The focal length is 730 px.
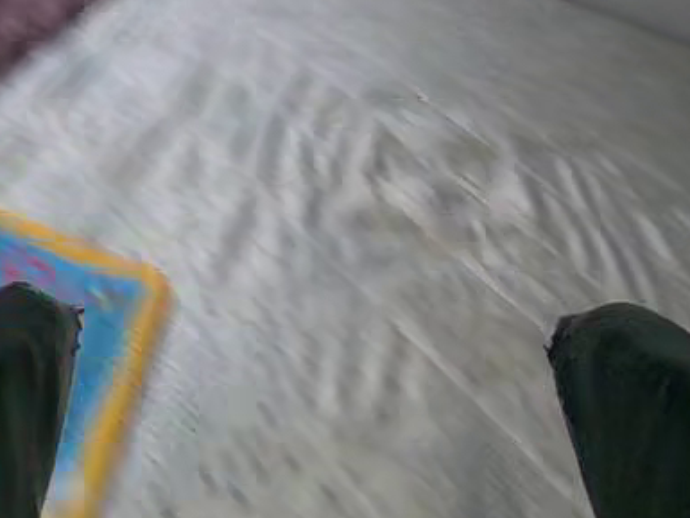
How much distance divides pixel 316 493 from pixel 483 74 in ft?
2.124

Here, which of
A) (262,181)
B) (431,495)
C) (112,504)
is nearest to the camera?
(112,504)

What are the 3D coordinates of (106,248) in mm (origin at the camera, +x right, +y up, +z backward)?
(-120, 5, -357)

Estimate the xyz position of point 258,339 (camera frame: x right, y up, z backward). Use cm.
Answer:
(-4.1, -3.9, -34.5)

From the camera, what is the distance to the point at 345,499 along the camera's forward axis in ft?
0.944

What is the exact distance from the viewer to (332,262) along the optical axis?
1.381 feet

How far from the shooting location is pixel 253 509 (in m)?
0.267

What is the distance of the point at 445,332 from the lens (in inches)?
15.99

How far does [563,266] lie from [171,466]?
1.128 feet

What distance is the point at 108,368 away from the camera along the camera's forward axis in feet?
0.935

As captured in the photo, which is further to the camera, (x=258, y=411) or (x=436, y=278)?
(x=436, y=278)

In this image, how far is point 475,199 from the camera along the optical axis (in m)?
0.562

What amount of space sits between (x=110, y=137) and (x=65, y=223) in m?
0.101

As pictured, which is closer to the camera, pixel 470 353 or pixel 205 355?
pixel 205 355

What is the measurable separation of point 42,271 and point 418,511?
0.193m

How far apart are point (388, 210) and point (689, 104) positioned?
29.02 inches

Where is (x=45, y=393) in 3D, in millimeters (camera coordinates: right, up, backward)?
(-35, -16, -81)

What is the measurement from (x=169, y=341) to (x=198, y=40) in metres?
0.378

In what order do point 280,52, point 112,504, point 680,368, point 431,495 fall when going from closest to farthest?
1. point 680,368
2. point 112,504
3. point 431,495
4. point 280,52

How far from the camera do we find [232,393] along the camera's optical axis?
0.309 metres

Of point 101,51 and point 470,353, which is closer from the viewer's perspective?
point 470,353

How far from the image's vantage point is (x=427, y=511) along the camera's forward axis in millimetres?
299

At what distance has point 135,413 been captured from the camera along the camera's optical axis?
0.917ft
